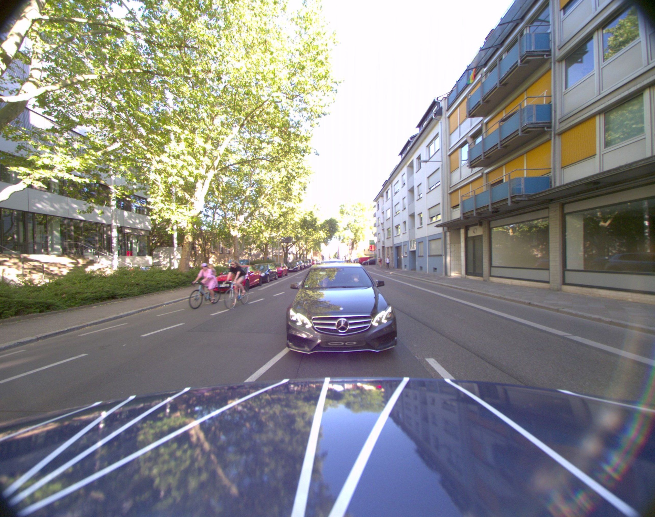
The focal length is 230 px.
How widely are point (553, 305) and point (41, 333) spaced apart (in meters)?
14.6

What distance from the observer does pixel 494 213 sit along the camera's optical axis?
10475 millimetres

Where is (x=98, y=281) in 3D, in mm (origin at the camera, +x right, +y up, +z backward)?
(-9651, -998, -9857)

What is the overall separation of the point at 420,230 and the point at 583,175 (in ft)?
47.1

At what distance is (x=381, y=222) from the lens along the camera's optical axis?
4055cm

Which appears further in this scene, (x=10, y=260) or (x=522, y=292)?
(x=10, y=260)

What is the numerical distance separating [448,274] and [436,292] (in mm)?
7146

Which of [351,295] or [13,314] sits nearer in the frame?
[351,295]

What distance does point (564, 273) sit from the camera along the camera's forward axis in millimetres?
8736

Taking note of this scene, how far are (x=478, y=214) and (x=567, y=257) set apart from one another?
3.84m

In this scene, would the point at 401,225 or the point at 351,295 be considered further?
the point at 401,225

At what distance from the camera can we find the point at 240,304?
331 inches

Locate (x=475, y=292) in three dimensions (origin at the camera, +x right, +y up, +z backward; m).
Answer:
(6.67, -1.54, -10.47)

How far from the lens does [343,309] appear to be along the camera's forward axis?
147 inches

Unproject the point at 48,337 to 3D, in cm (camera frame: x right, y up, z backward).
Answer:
(-673, -192, -562)

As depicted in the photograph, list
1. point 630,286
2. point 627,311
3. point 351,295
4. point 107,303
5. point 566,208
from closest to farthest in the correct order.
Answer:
1. point 351,295
2. point 627,311
3. point 630,286
4. point 566,208
5. point 107,303

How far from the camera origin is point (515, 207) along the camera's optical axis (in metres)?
9.31

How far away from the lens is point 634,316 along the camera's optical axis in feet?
19.0

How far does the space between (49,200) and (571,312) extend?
31.1 metres

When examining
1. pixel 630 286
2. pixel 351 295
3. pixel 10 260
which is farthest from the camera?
pixel 10 260

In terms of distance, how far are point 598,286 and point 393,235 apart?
25.5 meters

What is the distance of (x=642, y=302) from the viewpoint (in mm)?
6537

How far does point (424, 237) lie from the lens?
2155 cm
